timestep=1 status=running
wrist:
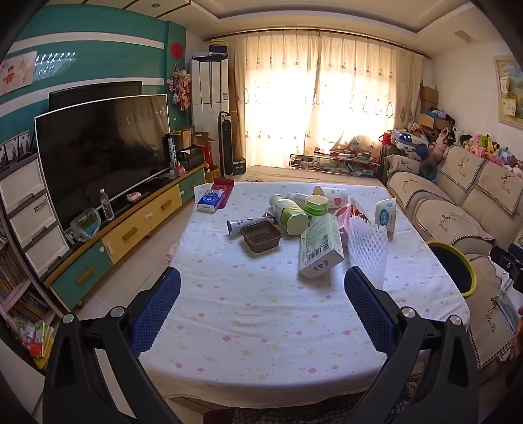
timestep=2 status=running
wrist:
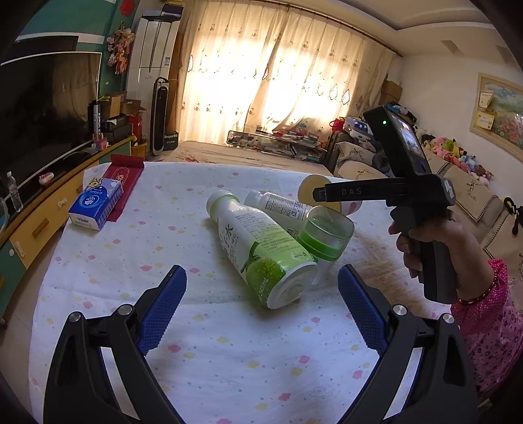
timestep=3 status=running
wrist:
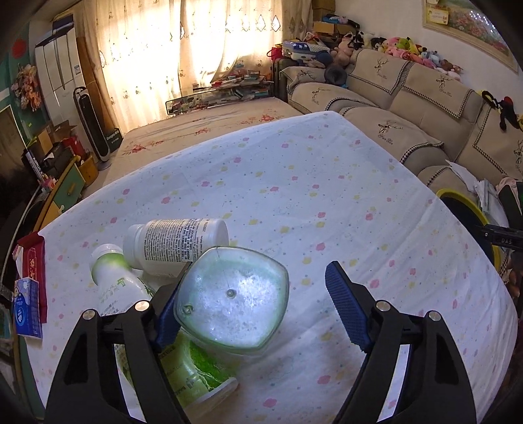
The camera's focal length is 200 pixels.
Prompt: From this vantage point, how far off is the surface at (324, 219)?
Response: 19.5cm.

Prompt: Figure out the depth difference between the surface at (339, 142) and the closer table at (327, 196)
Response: 6.3cm.

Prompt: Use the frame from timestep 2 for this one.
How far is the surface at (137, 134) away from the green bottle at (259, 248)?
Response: 228.3cm.

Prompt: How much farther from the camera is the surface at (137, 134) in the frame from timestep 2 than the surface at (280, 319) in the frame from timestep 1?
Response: 150.0cm.

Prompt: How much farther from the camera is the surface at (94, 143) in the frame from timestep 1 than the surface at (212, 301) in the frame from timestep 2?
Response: 94.0cm.

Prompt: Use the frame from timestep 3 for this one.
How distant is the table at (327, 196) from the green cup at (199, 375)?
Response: 20.5cm.

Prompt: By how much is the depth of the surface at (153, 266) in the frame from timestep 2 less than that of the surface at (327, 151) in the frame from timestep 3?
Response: 9.1cm.

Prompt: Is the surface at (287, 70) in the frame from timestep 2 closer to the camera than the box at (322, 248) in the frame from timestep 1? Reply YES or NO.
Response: NO.

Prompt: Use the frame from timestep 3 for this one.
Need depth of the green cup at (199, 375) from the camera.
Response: 6.8cm.

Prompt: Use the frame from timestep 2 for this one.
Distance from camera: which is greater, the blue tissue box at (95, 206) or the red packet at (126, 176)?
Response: The red packet.

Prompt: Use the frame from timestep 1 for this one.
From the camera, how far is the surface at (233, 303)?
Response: 29.8cm.

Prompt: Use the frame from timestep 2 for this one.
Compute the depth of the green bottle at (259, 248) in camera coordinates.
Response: 15.8cm.

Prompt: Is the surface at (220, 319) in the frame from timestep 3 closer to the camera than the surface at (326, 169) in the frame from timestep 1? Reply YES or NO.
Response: YES.

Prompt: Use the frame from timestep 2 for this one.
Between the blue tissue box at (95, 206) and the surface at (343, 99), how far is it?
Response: 305.7cm.

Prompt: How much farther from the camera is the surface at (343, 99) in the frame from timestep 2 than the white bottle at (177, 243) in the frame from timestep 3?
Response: 221.8cm.

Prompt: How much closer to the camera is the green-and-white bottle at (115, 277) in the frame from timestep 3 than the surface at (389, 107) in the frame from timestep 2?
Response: 188.8cm.

